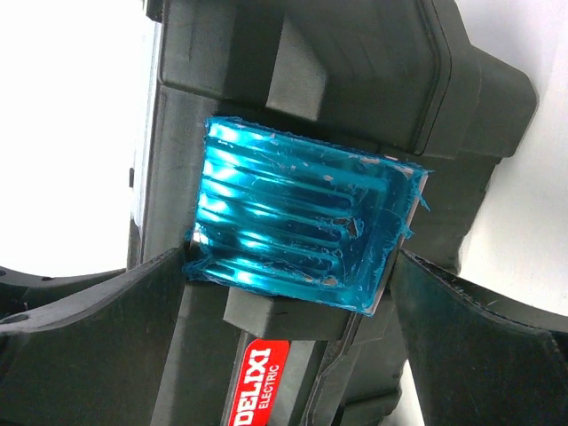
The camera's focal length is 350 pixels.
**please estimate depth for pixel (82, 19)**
584 mm

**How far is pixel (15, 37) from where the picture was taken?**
549 mm

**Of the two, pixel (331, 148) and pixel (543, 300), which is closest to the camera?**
pixel (331, 148)

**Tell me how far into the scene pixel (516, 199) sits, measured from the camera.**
226 mm

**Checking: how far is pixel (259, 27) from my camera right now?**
143 mm

